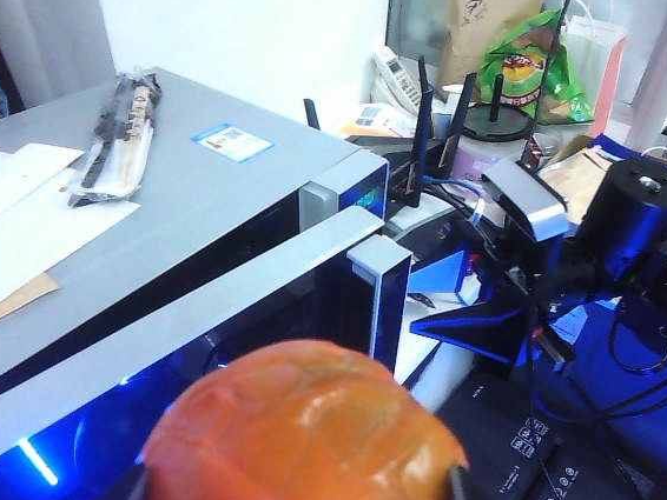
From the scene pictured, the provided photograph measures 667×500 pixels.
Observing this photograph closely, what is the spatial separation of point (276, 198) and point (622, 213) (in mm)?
261

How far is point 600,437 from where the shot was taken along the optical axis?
2.735ft

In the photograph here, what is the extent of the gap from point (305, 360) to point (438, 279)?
333 mm

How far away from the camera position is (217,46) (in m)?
0.783

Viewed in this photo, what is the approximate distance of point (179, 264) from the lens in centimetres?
36.6

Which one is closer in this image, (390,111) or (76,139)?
(76,139)

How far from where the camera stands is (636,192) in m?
0.379

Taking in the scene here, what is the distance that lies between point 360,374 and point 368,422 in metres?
0.015

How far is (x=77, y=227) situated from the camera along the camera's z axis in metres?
0.386

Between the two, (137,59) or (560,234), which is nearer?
(560,234)

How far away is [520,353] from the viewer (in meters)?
0.389

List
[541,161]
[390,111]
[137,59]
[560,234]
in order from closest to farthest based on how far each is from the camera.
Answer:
[560,234] < [137,59] < [541,161] < [390,111]

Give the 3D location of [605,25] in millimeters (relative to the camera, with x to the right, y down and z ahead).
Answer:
(481, -399, 944)

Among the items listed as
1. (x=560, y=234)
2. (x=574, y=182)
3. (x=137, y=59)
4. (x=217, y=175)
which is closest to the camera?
(x=560, y=234)

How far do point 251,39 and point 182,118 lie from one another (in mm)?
360

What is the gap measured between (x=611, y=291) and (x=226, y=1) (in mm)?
630

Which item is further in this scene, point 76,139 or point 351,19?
point 351,19

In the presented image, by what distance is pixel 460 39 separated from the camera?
1.052m

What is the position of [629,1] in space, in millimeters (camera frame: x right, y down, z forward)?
(521, -437, 935)

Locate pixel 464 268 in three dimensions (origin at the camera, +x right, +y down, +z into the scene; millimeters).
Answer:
(109, 16, 441)

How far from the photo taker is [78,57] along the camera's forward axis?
2.349ft

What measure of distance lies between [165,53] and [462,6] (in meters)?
0.609

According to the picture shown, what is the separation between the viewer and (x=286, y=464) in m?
0.092
